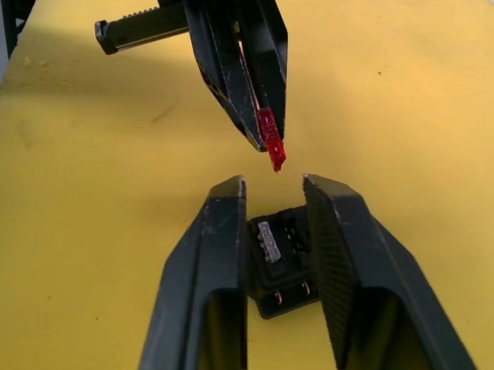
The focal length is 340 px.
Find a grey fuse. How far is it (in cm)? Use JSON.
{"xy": [269, 241], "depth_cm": 16.0}
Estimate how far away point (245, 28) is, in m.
0.135
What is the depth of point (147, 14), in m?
0.157
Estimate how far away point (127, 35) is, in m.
0.159
